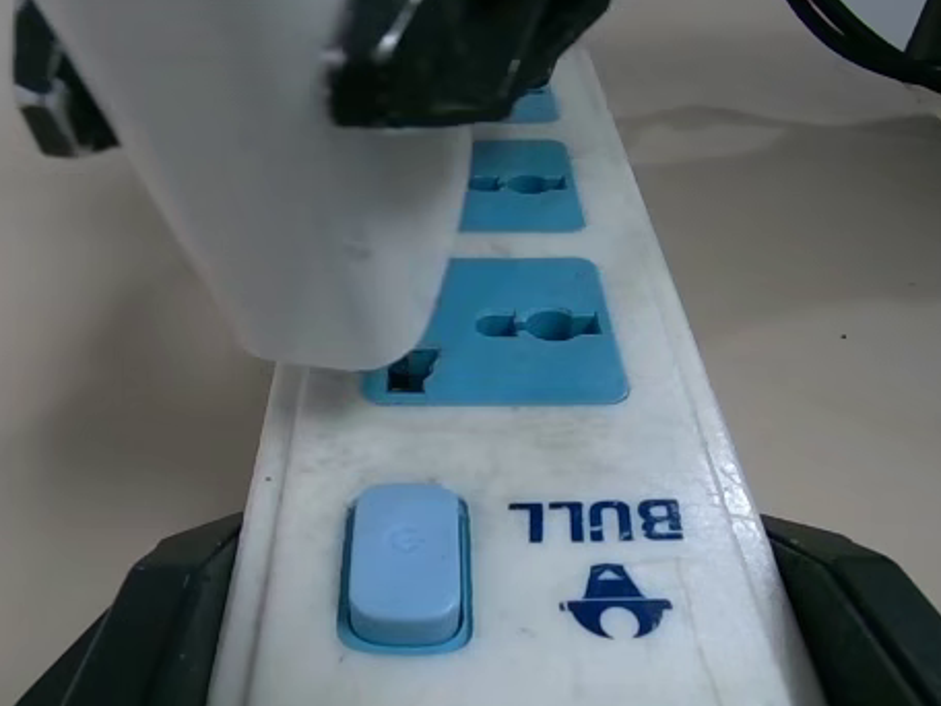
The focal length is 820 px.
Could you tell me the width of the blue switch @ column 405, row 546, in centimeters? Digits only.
1.2

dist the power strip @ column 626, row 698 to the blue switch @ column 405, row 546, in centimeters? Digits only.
2.5

